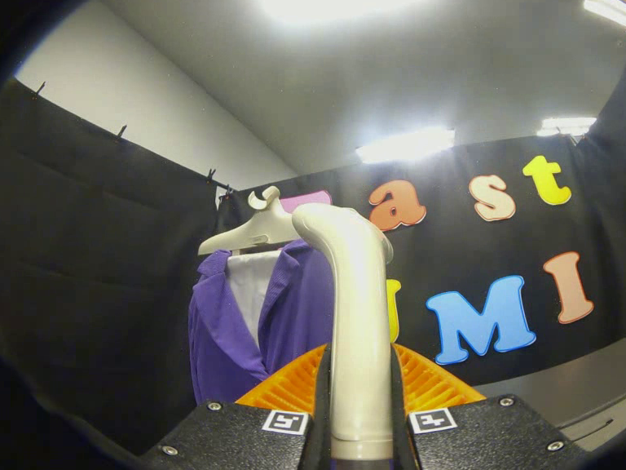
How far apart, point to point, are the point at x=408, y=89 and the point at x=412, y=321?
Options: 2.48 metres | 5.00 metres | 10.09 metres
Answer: 2.48 metres
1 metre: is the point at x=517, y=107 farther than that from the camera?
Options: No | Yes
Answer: Yes
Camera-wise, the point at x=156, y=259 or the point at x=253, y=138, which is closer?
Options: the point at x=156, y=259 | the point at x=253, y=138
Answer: the point at x=156, y=259
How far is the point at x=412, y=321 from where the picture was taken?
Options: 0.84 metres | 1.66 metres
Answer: 0.84 metres
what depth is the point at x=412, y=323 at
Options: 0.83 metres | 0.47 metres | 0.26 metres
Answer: 0.83 metres
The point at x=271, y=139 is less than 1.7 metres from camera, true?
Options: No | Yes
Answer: No
